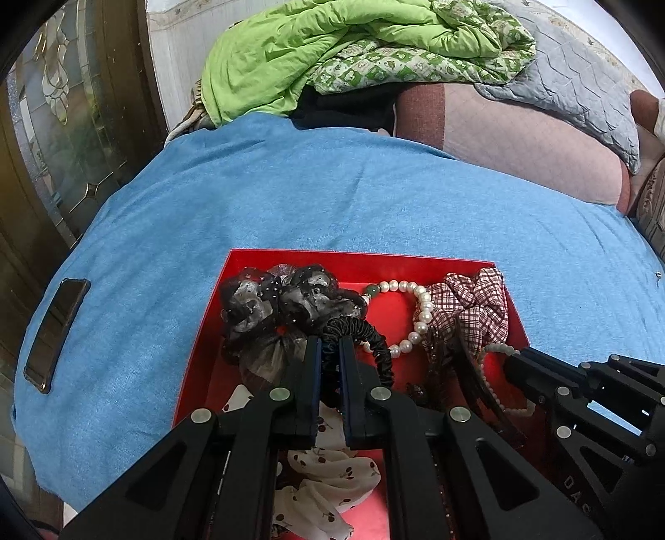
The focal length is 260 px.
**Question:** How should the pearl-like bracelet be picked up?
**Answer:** Grip it gently by a few beads and lift slowly so the string isn't strained.

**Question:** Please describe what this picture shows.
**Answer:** A black gripper reaches over a red tray of scrunchies and beaded bracelets on a blue cloth, with a phone to the left and bedding and a cushion behind.

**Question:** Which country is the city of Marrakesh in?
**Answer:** Morocco

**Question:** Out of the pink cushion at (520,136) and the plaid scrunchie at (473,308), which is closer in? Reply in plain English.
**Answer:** That's the plaid scrunchie.

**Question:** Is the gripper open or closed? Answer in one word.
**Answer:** Open

